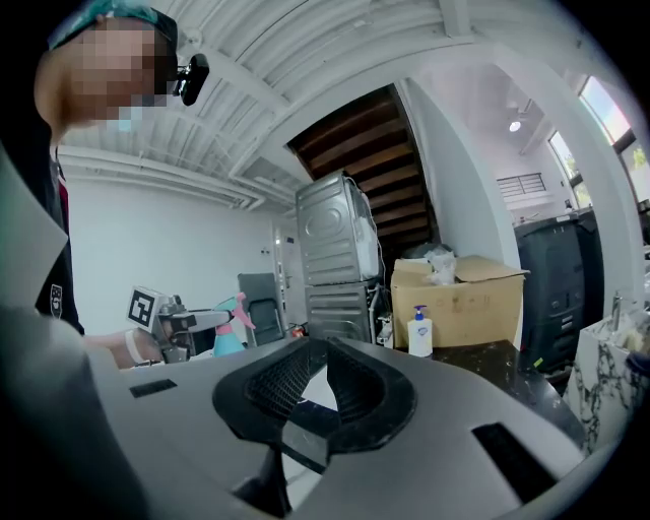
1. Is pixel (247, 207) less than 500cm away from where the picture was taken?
Yes
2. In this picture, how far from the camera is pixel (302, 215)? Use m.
It's 1.247m away.
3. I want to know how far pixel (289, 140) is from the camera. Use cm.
Roughly 135.2cm.
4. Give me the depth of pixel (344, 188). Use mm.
It's 1055mm away.
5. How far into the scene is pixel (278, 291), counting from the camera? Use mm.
Around 2548mm.
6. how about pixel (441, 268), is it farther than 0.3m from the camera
Yes
